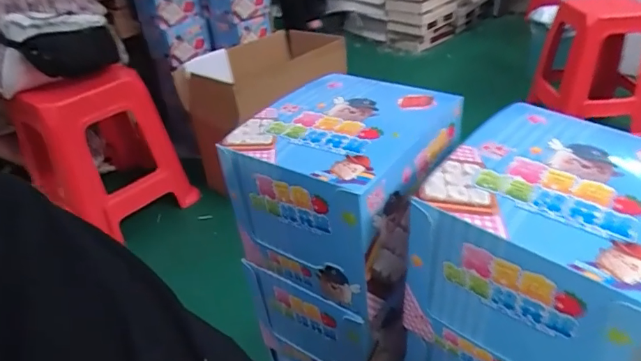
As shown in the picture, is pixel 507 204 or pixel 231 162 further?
pixel 231 162

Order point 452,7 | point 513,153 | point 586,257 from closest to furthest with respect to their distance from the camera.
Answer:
1. point 586,257
2. point 513,153
3. point 452,7

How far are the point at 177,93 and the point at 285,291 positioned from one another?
148.8cm

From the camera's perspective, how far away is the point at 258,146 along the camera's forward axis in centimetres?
40.2

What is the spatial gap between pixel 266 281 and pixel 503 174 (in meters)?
0.265

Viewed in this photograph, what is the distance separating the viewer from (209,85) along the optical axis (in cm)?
153.5

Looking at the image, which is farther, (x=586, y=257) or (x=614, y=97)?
(x=614, y=97)

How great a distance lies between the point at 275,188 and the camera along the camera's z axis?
1.280 feet

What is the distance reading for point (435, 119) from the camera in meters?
0.414

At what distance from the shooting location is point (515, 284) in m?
0.285

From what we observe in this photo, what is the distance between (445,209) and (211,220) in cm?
147.1

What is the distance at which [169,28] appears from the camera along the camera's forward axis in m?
1.857

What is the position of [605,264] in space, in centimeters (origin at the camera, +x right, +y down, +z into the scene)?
(15.4, 4.6, 25.1)

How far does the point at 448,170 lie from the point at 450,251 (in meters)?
0.056

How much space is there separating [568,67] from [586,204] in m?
1.635

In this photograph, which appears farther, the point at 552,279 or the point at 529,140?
the point at 529,140

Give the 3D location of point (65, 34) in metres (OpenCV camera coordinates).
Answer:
(-0.684, -0.392, 1.327)

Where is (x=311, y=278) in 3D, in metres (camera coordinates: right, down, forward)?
(-0.008, 0.087, 0.423)

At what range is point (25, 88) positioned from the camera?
1412mm

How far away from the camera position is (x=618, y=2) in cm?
152.9

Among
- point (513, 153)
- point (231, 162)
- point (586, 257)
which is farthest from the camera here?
point (231, 162)

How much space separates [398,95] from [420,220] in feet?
0.553

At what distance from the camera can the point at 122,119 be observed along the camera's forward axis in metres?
1.878
